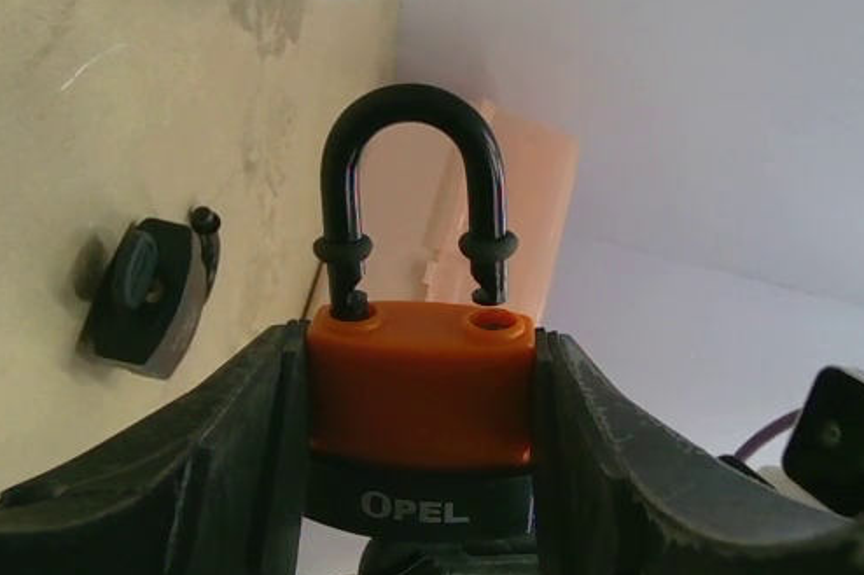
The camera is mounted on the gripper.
<question>Compared with 7 centimetres, is the orange padlock wider? (Y/N)</question>
<answer>N</answer>
<question>Measured from the camera's view, what's the offset of the black shackle at pixel [399, 103] from the orange padlock at pixel [418, 366] in left/right, up/down and forward/back? Report lengths in centimeters.</question>
<answer>Left: 0.3 centimetres, up: 4.4 centimetres and back: 0.0 centimetres</answer>
